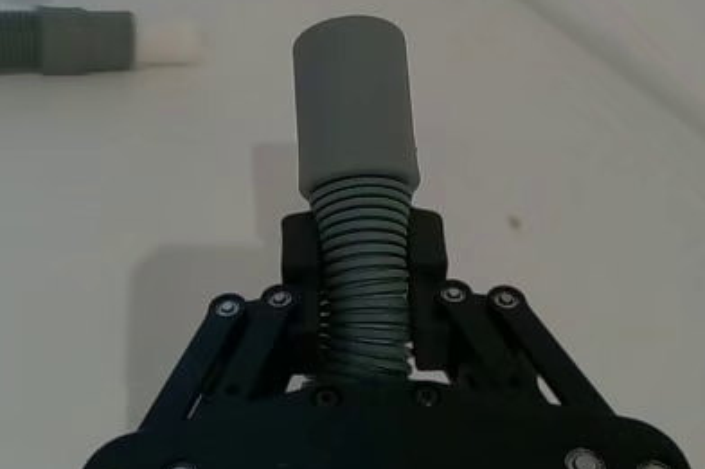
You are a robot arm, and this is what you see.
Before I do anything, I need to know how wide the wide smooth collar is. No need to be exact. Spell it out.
Twenty-eight millimetres

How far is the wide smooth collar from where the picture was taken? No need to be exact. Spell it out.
One hundred sixty-eight millimetres

